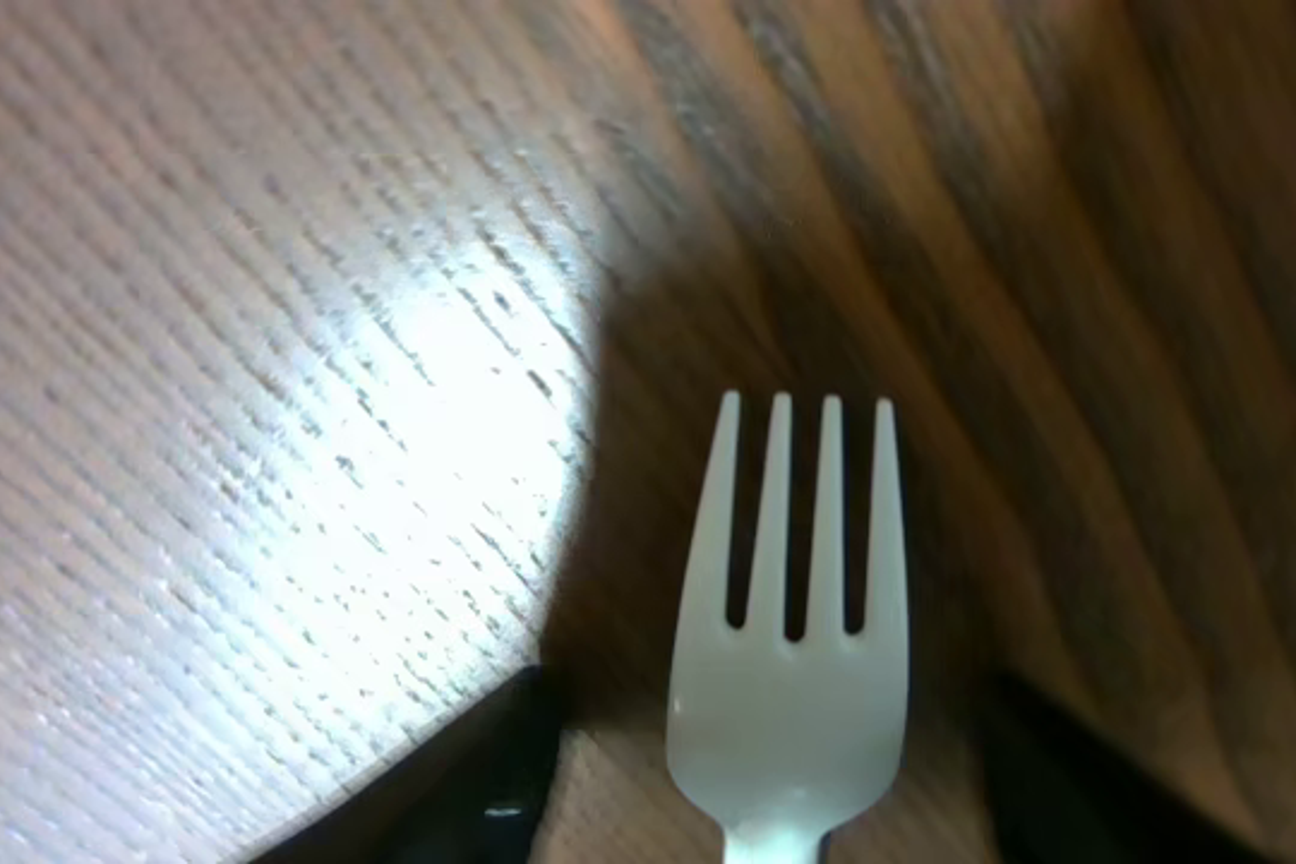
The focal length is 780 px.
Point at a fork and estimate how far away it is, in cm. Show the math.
Location: (788, 709)
Edges: (676, 625), (907, 635)
Apparent span = √((907 − 676)² + (635 − 625)²) = 231 px
True span ≈ 2.5 cm
Depth = focal length × true span / apparent span = 780 × 2.5 / 231 = 8.4 cm
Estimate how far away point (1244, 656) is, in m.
0.093
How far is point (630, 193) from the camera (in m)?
0.074
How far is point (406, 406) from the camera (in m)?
0.084
